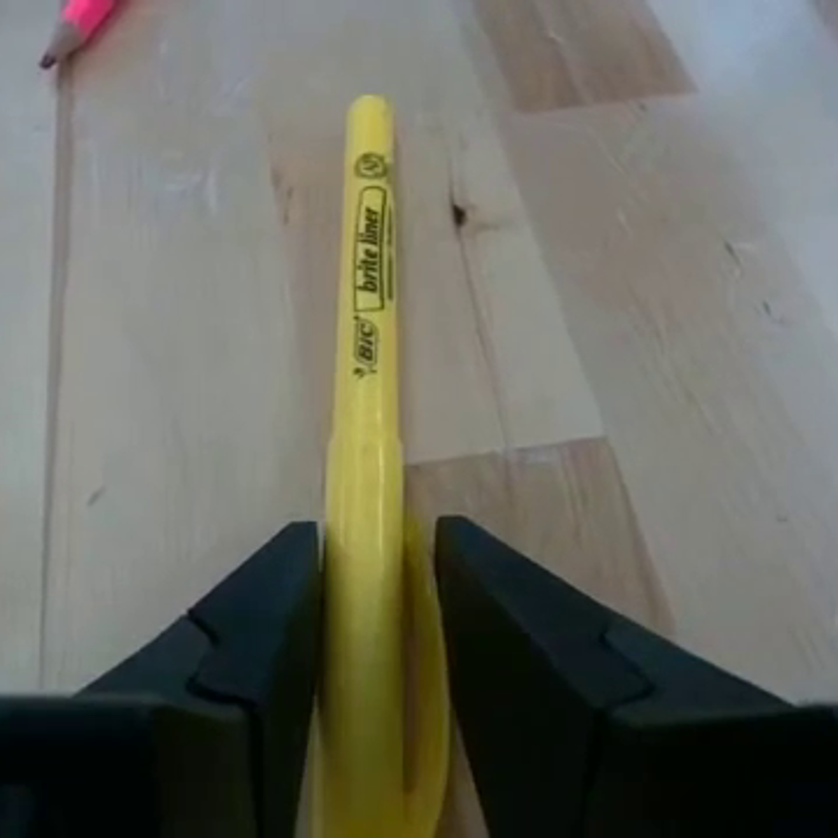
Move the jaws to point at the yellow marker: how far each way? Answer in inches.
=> The gripper is lined up with the yellow marker once it moves 0.2 in to the left and 0.8 in down.
